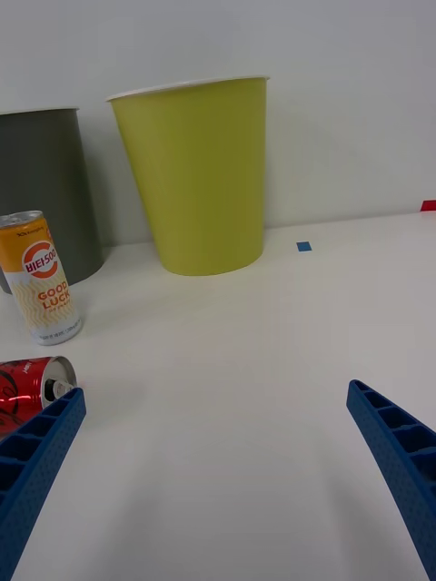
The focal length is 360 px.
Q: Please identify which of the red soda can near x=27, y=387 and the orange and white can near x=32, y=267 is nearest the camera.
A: the red soda can
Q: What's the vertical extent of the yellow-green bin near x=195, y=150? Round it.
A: 23 centimeters
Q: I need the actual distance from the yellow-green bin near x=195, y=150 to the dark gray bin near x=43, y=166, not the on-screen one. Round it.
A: 20 centimeters
